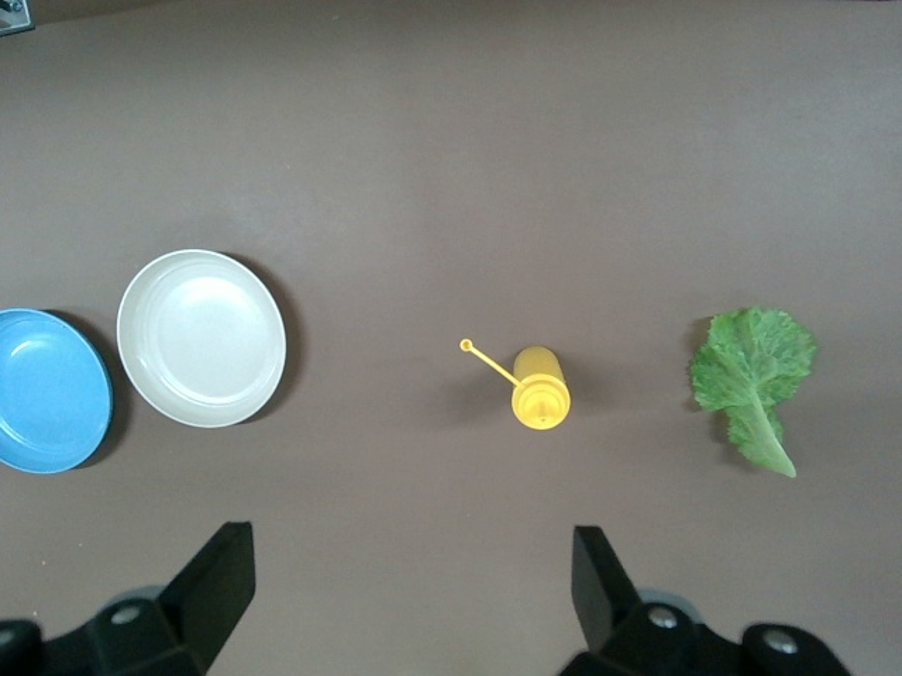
Query: Is a finger opening of 9 centimetres wide enough for the cream-white plate at [199, 323]? True or false?
Result: false
Query: When the cream-white plate at [199, 323] is moved to the yellow squeeze bottle at [540, 402], does it go right or left in the photo?
Result: right
Query: With the cream-white plate at [199, 323] as the goal, is the required motion of the lettuce leaf at [753, 362] to the left or to the right in the image?
Result: left
